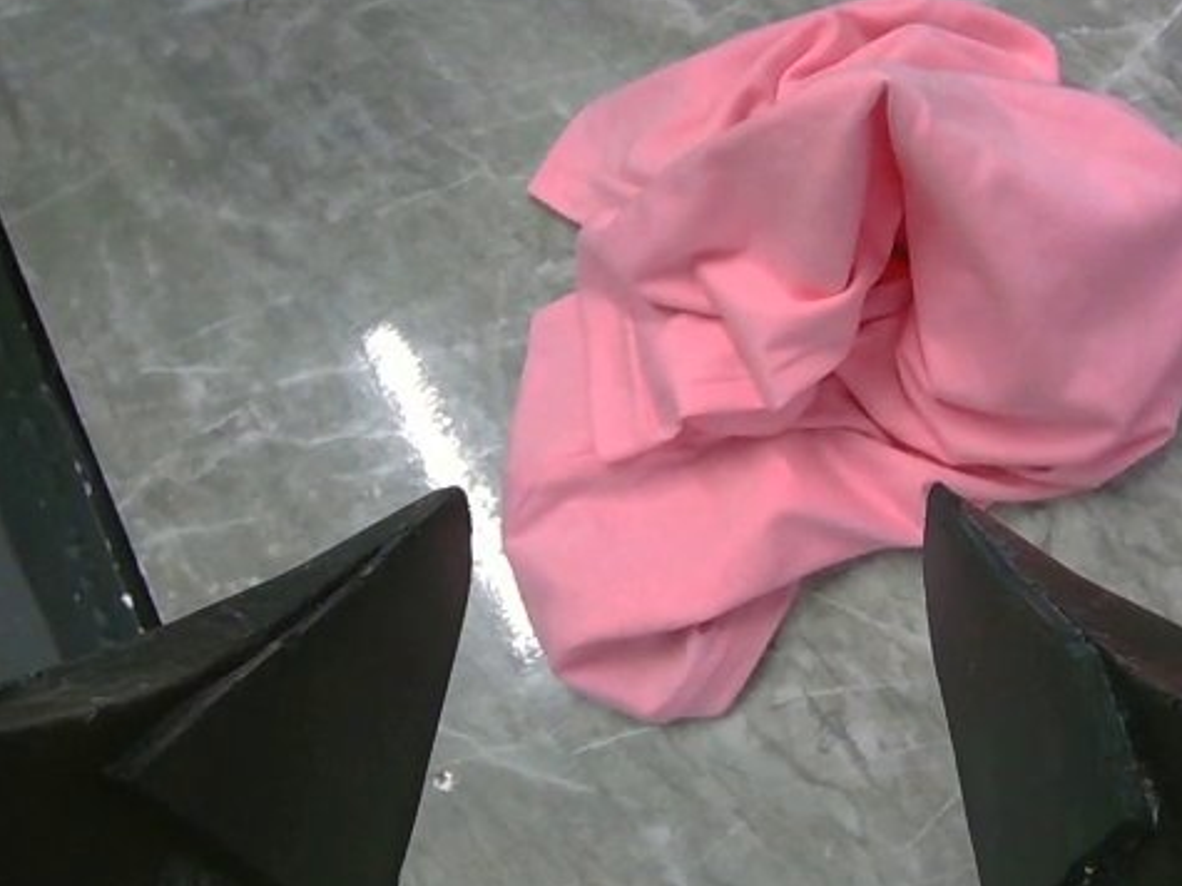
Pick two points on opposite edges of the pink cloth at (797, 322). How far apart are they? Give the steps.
Physical span ≈ 24.5 cm
Edges: (506, 498), (1140, 117)
Span in the image = sqrt((1140 - 506)^2 + (498 - 117)^2) = 740 px
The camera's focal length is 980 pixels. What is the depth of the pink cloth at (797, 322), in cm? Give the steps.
Depth = focal length * physical span / span in the image = 980 * 24.5 / 740 = 32.4 cm
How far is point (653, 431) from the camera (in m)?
0.331
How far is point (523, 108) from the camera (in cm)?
41.7
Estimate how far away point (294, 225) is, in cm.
41.7
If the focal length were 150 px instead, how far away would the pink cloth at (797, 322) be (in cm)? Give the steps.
Depth = focal length * physical span / span in the image = 150 * 24.5 / 740 = 5.0 cm
